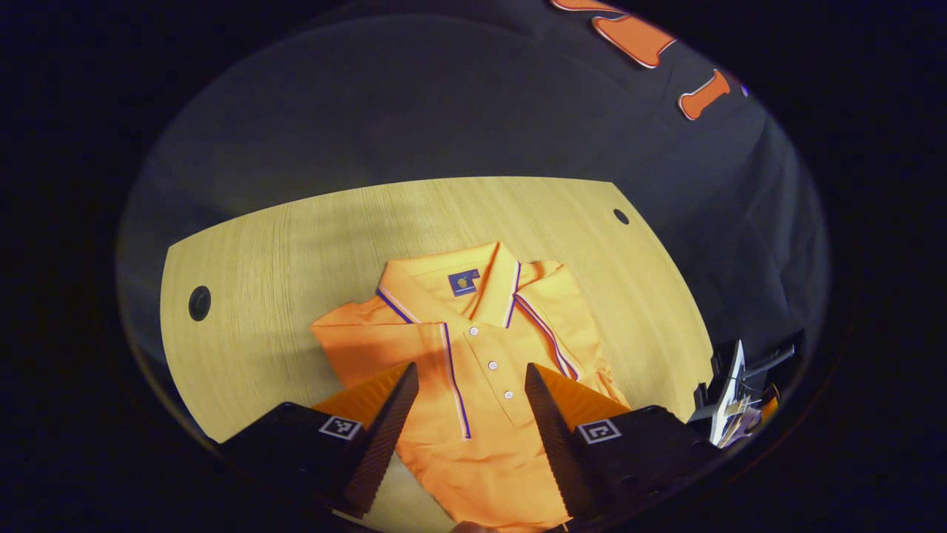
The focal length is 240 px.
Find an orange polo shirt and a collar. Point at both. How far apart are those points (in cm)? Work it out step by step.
Orange polo shirt: pixel (475, 313), depth ≈ 27.7 cm
Collar: pixel (412, 300), depth ≈ 26.2 cm
Difference across the image ≈ 7.4 cm
Depth difference = 27.7 − 26.2 = 1.5 cm
Distance = √(difference across the image² + depth difference²) = √(7.4² + 1.5²) = 7.6 cm
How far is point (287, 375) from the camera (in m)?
0.176
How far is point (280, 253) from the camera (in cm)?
24.9
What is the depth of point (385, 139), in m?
0.259
